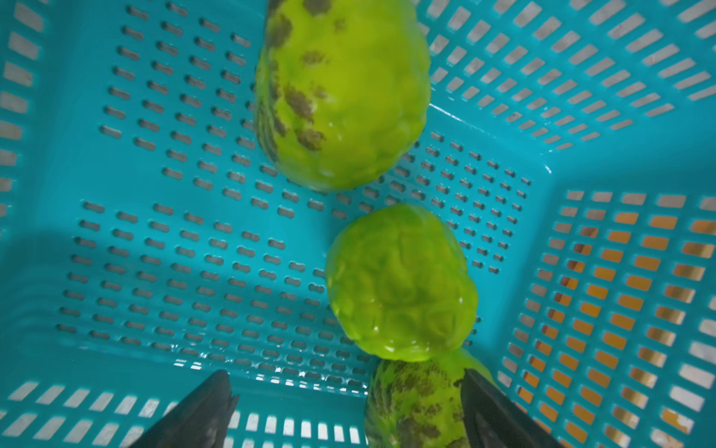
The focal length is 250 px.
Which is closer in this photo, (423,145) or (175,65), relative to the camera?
(175,65)

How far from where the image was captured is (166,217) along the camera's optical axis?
0.459 ft

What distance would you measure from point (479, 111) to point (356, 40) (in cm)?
11.6

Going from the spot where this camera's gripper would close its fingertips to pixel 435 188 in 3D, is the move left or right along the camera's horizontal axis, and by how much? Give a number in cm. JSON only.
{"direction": "right", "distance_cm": 5.9}

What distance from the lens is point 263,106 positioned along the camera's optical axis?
0.308ft

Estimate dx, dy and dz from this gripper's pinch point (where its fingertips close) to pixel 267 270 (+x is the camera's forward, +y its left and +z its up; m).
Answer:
(0.061, 0.050, 0.030)

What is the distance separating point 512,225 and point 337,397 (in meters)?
0.174

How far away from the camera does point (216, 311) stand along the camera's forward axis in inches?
6.06

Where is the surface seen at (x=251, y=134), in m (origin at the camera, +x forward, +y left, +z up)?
(0.142, 0.055, 0.053)

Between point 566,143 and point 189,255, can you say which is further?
point 566,143

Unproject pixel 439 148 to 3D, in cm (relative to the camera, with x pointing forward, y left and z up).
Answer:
(16.6, -6.1, 5.4)

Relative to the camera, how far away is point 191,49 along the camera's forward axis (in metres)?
0.130

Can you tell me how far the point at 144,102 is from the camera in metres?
0.130

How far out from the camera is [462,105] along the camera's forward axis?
15.7 centimetres

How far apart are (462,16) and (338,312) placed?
152 millimetres

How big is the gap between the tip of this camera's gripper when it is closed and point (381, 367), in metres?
0.073

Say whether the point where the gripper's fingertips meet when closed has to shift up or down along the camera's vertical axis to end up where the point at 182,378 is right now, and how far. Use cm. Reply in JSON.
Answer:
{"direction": "down", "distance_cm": 3.0}

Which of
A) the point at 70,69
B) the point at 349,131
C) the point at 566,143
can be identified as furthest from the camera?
the point at 566,143

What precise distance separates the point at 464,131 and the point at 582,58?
0.060m

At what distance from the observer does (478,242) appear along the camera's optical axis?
7.18 inches

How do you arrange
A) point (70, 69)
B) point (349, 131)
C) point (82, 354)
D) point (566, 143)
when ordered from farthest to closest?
point (566, 143) > point (82, 354) > point (70, 69) > point (349, 131)

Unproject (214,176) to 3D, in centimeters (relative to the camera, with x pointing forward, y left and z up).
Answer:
(14.2, 7.5, 3.1)

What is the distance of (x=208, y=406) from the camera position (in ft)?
0.253

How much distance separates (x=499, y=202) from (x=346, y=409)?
175 mm

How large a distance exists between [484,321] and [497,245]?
56mm

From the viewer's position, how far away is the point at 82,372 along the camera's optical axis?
0.136m
